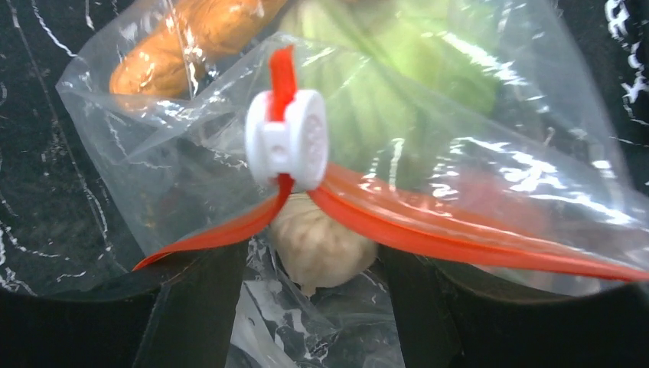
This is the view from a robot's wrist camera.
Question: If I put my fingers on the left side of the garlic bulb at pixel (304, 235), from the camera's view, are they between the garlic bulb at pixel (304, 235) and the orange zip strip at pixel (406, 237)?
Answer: no

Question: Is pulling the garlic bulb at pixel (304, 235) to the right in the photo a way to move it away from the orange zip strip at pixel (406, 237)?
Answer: no

